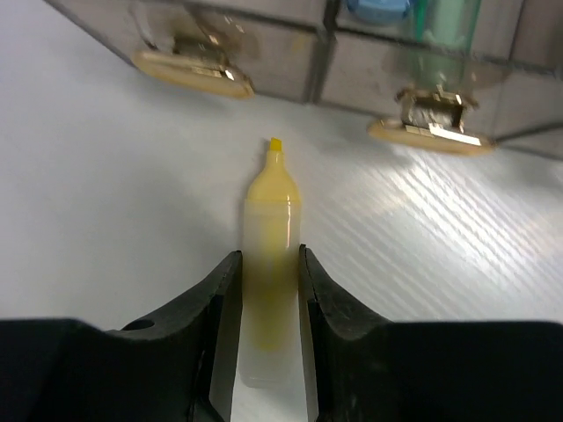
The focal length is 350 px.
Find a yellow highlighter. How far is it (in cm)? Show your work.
Location: (273, 204)
Edge pixels: (267, 387), (274, 138)
Apparent size = √((274 - 267)² + (387 - 138)²) = 249 px
Actual size ≈ 10.5 cm
Depth = focal length · actual size / apparent size = 350 · 10.5 / 249 = 14.8 cm
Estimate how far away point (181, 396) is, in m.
0.062
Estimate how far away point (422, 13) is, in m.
0.133
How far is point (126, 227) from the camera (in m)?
0.151
